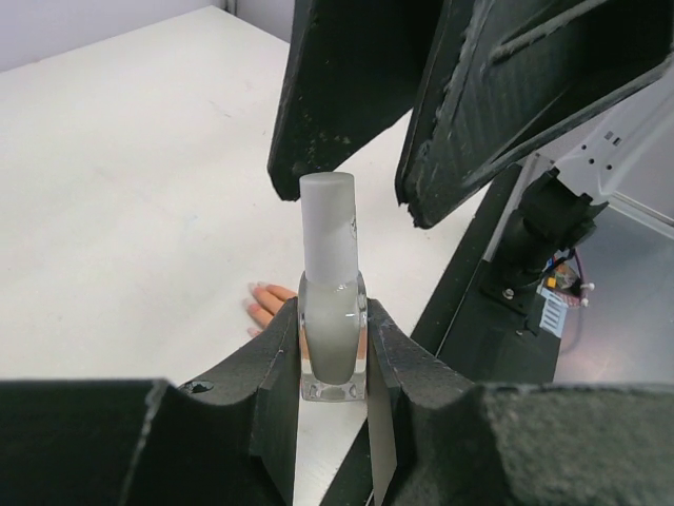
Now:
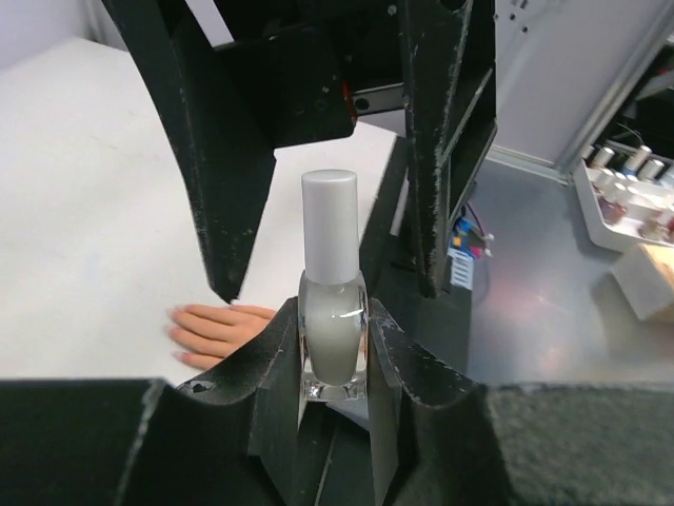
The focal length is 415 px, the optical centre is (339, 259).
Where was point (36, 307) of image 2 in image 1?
[133, 253]
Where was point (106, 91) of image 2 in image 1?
[230, 60]
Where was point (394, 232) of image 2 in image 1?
[487, 258]
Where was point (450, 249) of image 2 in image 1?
[543, 288]
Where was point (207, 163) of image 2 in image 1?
moved
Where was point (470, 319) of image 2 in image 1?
[554, 369]
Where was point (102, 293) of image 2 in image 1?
[193, 254]
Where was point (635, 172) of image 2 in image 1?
out of view
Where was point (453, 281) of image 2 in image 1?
[542, 325]
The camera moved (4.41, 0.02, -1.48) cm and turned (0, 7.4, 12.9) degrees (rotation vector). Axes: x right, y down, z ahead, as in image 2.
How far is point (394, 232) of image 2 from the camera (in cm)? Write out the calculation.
Same point in image 1: (487, 258)
Lens distortion: small
Corrected for the turn = (487, 258) rotated by (0, -7.4, -12.9) degrees = (426, 232)
Disparity in x = 426 - 394 = 32 px
Pixels from centre = 426 - 339 = 87 px
Depth = (focal length × move right - pixels from centre × move ahead) / disparity = (415 × 4.41 - 87 × (-1.48)) / 32 = (1830.15 - (-128.76)) / 32 = 1958.91 / 32 = 61.2 cm
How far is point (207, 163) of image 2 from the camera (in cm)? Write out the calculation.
Same point in image 1: it moved, so can't triangulate
Depth ≈ 13.6 cm
